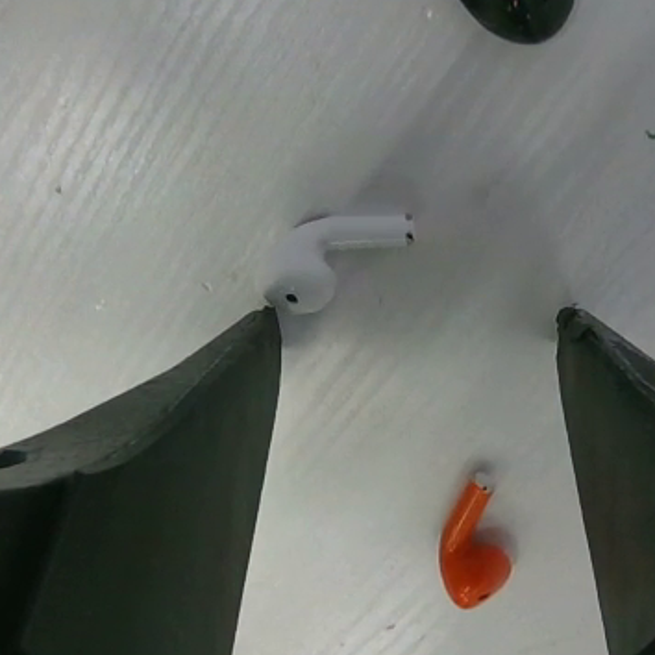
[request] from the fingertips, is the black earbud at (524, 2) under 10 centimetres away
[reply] Yes.
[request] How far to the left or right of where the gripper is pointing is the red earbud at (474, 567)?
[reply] I'd say 1.3 centimetres to the right.
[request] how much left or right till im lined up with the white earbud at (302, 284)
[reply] 2.4 centimetres to the left, more or less.
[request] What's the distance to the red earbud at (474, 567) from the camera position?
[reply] Maybe 16.5 centimetres.
